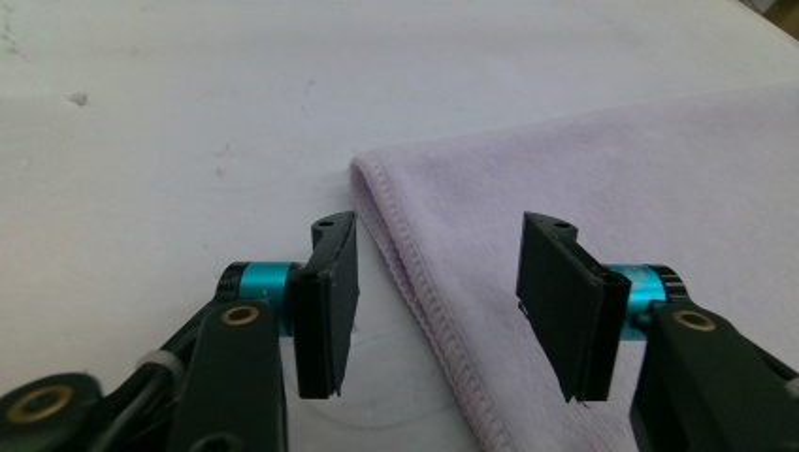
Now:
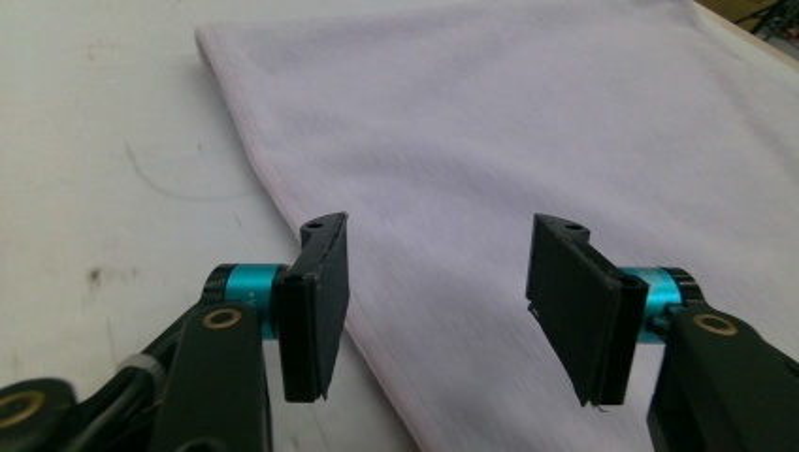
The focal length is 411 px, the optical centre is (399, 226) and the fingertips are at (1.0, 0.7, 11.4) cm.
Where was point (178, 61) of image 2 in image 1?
[319, 179]
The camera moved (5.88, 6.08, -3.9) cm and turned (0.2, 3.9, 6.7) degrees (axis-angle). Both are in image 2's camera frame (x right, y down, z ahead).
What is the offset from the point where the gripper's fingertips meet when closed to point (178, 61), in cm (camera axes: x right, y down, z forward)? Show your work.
Same point in image 1: (319, 179)
Lens distortion: small
Without the rotation = (319, 179) rotated by (-0.2, -3.9, -6.7) degrees = (285, 191)
Disparity in y = 191 − 61 = 130 px
Pixels from centre = 191 − 226 = -35 px
Depth = (focal length × move down − pixels from centre × move ahead) / disparity = (411 × 6.08 − (-35) × (-3.9)) / 130 = (2498.88 − 136.5) / 130 = 2362.38 / 130 = 18.2 cm
Right of the camera = (x − centre x) × depth / focal length = (178 − 399) × 18.2 / 411 = -9.8 cm
Down from the camera = (y − centre y) × depth / focal length = (61 − 226) × 18.2 / 411 = -7.3 cm
Offset = (right, down, depth) − fingertips = (-9.8, -7.3, 18.2) − (1.0, 0.7, 11.4) = (-10.8, -8.0, 6.8) cm
If I closed now, would that point be between the fingertips? no
